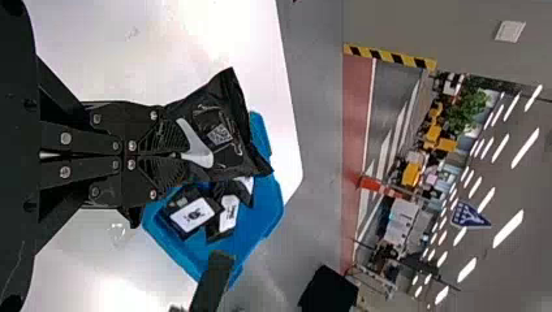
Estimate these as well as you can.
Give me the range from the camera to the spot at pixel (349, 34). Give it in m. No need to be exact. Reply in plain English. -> The camera sees the spot at pixel (349, 34) at a depth of 2.5 m.
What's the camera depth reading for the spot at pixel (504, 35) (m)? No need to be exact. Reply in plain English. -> The depth of the spot at pixel (504, 35) is 1.8 m.
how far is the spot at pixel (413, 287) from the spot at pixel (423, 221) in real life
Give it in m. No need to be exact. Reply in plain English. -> The distance of the spot at pixel (423, 221) from the spot at pixel (413, 287) is about 2.2 m.
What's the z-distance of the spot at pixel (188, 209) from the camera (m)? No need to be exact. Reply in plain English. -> In camera coordinates, the spot at pixel (188, 209) has a depth of 0.4 m.
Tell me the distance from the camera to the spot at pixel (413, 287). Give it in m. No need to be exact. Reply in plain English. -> From the viewpoint of this photo, the spot at pixel (413, 287) is 7.7 m away.
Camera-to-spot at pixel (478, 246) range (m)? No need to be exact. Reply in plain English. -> The spot at pixel (478, 246) has a depth from the camera of 5.7 m.
